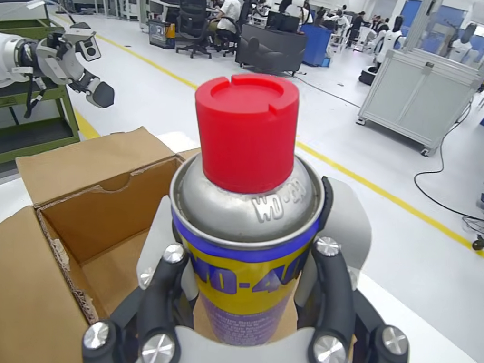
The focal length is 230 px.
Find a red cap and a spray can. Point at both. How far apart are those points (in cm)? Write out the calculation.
Red cap: at (248, 116), depth ≈ 6.2 cm
Spray can: at (246, 202), depth ≈ 7.6 cm
Offset across the image ≈ 2.4 cm
Depth offset = 7.6 - 6.2 = 1.4 cm
Straight-line distance = √(offset across the image² + depth offset²) = √(2.4² + 1.4²) = 2.8 cm
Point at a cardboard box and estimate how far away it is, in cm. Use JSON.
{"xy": [58, 267], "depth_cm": 24.7}
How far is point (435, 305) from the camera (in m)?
1.151
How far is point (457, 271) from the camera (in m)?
1.341
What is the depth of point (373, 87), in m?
2.516
